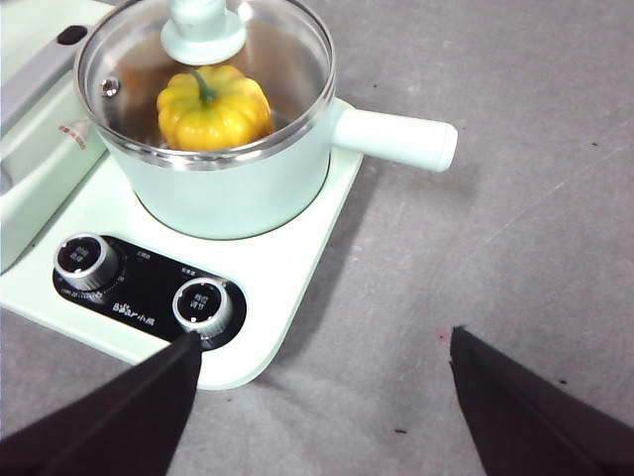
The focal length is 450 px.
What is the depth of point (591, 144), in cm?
44.3
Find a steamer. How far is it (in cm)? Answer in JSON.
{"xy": [239, 187], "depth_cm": 26.7}
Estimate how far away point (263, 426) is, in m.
0.308
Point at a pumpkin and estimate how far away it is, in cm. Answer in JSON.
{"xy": [214, 107], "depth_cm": 31.1}
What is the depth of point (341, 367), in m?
0.330
